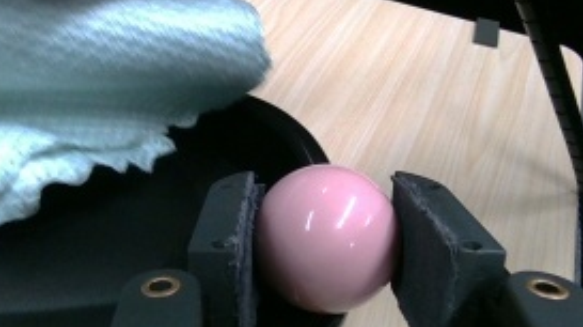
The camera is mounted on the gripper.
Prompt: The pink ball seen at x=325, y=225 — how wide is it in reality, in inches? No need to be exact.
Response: Something like 1in.

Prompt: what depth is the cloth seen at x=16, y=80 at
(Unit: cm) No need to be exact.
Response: About 9cm.

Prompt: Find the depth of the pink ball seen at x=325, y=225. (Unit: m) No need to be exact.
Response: Approximately 0.09m.

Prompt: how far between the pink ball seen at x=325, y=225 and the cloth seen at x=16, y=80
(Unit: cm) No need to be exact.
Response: Looks like 7cm.

